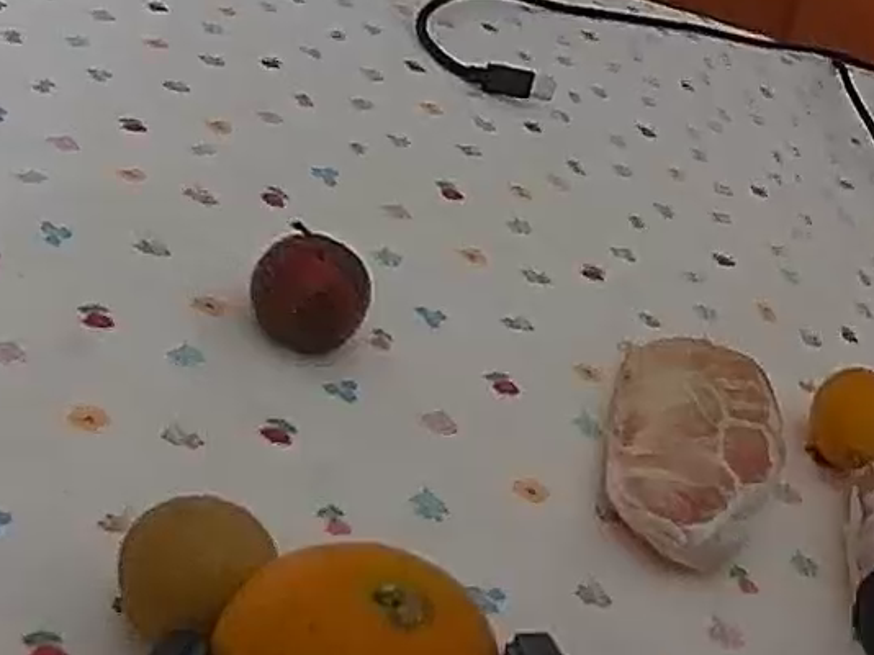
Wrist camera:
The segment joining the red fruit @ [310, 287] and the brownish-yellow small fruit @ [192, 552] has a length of 8.6 cm.
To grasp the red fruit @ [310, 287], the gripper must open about 2.5 cm.
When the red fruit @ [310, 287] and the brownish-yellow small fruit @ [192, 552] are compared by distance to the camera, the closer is the brownish-yellow small fruit.
